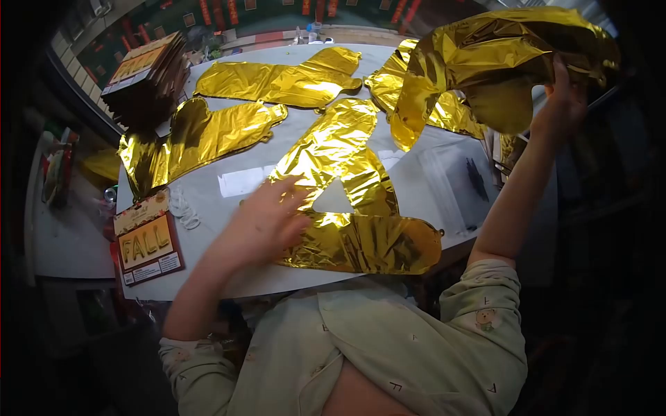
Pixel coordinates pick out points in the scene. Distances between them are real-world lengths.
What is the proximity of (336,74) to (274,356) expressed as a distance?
0.567 metres

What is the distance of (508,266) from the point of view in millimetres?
246

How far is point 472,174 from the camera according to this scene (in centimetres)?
45.5

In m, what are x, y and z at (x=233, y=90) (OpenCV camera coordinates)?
(-0.239, -0.258, 0.407)

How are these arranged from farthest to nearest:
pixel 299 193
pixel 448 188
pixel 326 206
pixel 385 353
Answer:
pixel 448 188 > pixel 326 206 > pixel 299 193 > pixel 385 353

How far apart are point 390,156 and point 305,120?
0.622ft

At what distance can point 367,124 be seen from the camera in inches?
17.16

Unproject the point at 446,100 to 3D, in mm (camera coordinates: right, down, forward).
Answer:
(305, -278, 487)

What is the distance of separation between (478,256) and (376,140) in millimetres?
307

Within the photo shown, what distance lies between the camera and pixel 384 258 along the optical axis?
1.232 ft

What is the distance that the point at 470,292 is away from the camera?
0.861 feet

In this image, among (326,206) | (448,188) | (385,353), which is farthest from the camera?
(448,188)

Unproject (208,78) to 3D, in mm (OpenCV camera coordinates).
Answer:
(-322, -308, 400)

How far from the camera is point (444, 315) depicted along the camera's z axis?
0.305 m

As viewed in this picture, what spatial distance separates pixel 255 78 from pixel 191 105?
169 mm

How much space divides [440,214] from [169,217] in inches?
21.68

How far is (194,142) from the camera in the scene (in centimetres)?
37.0

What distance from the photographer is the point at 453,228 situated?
1.344 feet

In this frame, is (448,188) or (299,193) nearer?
(299,193)

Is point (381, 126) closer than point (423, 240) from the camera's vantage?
No

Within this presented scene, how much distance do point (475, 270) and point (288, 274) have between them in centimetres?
31.6

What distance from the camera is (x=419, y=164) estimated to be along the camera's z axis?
43.3cm
